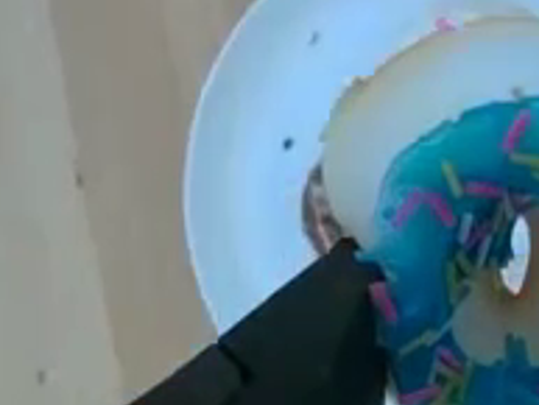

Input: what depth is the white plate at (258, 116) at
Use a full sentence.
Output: Seen from the camera, the white plate at (258, 116) lies at a depth of 30.7 centimeters.
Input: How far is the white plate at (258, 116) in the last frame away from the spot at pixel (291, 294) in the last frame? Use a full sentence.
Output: A straight line from the white plate at (258, 116) in the last frame to the spot at pixel (291, 294) in the last frame would be 22.2 centimeters long.
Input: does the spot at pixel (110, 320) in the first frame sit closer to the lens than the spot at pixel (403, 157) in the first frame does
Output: no
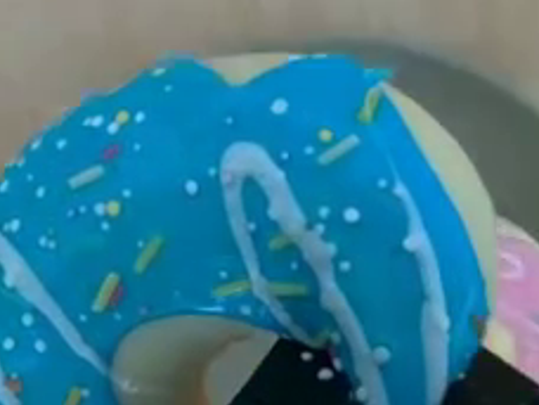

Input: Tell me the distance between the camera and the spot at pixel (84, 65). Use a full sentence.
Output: The camera sees the spot at pixel (84, 65) at a depth of 22.3 centimeters.
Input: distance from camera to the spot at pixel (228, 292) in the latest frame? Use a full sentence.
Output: The distance between the camera and the spot at pixel (228, 292) in the latest frame comes out to 8.5 centimeters.
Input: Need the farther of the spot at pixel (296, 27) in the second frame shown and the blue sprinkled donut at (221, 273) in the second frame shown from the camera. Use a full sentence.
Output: In terms of distance to the camera, between the spot at pixel (296, 27) in the second frame shown and the blue sprinkled donut at (221, 273) in the second frame shown the larger belongs to the spot at pixel (296, 27) in the second frame shown.
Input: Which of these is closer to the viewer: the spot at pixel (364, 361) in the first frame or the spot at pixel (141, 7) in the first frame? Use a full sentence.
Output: Measured from the camera, the closer of the spot at pixel (364, 361) in the first frame and the spot at pixel (141, 7) in the first frame is the spot at pixel (364, 361) in the first frame.
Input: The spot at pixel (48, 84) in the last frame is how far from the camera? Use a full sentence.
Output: The distance between the lens and the spot at pixel (48, 84) in the last frame is 22.2 centimeters.
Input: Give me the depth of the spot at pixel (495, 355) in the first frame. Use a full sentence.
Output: Looking through the camera, the spot at pixel (495, 355) in the first frame is about 9.5 centimeters away.
